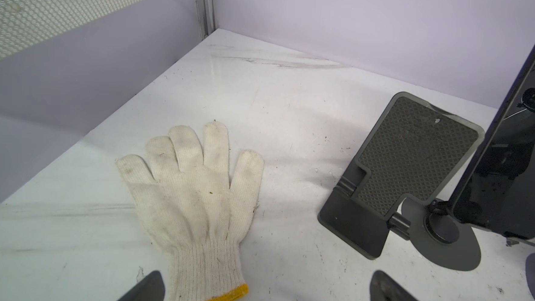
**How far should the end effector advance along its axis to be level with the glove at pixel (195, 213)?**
~10.5 cm

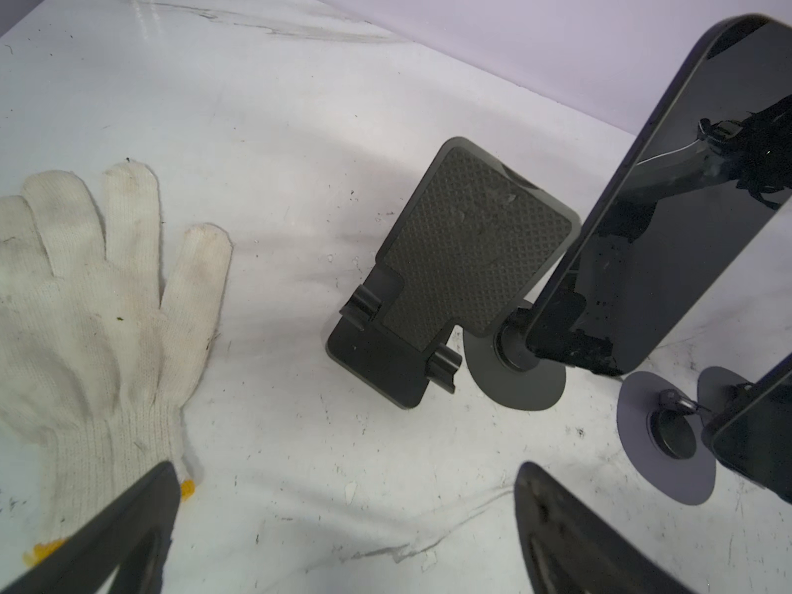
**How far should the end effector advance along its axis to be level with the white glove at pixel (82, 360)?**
~8.4 cm

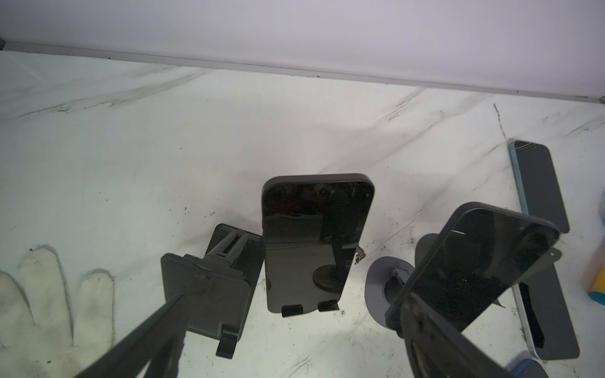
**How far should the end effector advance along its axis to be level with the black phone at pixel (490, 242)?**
~5.9 cm

